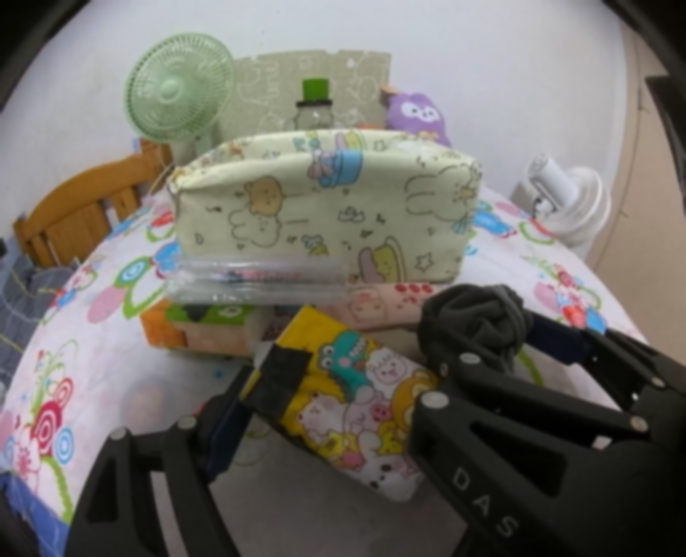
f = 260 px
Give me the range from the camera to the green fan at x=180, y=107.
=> 11.1 inches
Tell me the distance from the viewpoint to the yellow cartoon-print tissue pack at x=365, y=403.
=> 3.5 inches
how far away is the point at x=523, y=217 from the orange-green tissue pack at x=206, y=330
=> 16.9 inches
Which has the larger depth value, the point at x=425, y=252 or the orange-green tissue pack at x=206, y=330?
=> The point at x=425, y=252
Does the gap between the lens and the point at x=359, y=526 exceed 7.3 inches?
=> No
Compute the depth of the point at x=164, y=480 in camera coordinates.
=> 3.4 inches
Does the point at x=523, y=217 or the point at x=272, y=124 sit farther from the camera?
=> The point at x=272, y=124
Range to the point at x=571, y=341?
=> 3.8 inches
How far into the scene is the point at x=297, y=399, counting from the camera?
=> 3.5 inches
